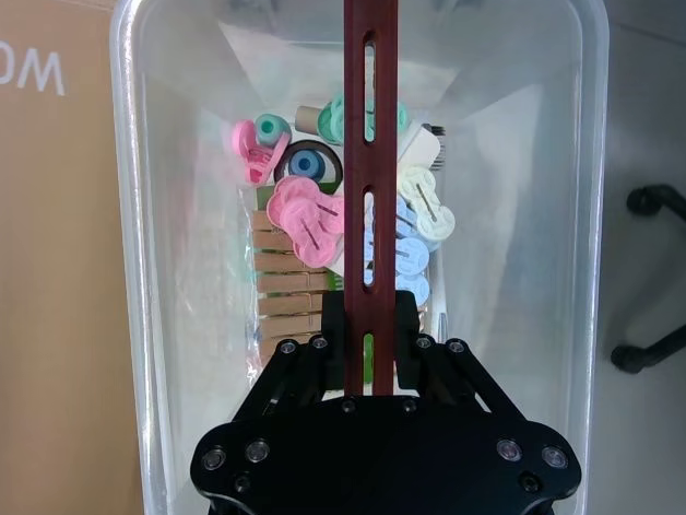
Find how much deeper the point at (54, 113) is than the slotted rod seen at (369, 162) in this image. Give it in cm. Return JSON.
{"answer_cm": 24.8}
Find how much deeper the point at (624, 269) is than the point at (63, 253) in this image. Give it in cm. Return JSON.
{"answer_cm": 62.7}
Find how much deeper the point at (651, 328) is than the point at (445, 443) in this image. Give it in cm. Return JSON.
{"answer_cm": 98.1}
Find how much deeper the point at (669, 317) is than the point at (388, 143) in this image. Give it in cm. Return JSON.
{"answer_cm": 93.3}
